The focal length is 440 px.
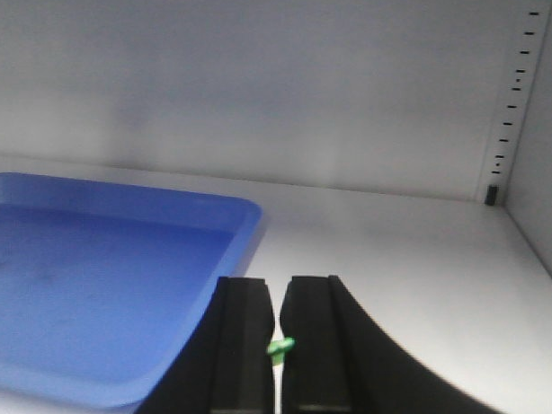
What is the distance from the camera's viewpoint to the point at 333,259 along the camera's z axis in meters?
0.428

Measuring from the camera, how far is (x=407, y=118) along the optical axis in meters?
0.540

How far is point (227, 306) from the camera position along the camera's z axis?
10.0 centimetres

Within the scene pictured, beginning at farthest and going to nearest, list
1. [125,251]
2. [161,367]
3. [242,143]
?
[242,143]
[125,251]
[161,367]

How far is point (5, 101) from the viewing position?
2.068 feet

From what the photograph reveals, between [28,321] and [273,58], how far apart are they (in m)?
0.381

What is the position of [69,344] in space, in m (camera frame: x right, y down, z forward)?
(-0.140, 0.094, 0.310)

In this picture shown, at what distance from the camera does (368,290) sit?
38.3 cm

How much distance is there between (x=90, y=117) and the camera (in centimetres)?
61.7

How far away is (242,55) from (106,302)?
1.101 ft

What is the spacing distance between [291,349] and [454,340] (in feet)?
0.936

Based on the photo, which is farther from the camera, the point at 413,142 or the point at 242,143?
the point at 242,143

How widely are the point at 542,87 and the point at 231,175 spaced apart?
0.383 m

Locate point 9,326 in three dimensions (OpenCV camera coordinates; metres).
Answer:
(-0.189, 0.085, 0.323)

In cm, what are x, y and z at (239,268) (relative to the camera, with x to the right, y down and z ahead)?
(-3.3, 5.6, 40.7)

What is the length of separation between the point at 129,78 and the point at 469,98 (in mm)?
424

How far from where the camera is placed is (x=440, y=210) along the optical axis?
53.4 centimetres

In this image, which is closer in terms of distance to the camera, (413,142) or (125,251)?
(125,251)

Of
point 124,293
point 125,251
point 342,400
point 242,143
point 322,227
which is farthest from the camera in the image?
point 242,143

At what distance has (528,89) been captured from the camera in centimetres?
49.9

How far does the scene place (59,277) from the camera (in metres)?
0.382

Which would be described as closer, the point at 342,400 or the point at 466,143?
the point at 342,400

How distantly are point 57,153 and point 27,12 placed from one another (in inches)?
7.53
